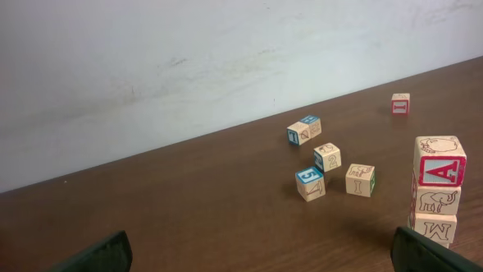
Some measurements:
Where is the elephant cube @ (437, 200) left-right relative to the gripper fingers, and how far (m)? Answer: Right by 0.144 m
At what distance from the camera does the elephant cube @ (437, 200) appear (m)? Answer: About 0.217 m
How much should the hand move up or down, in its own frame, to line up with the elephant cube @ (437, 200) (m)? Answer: Down by 0.061 m
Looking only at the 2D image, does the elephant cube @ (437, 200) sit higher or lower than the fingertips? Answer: Higher
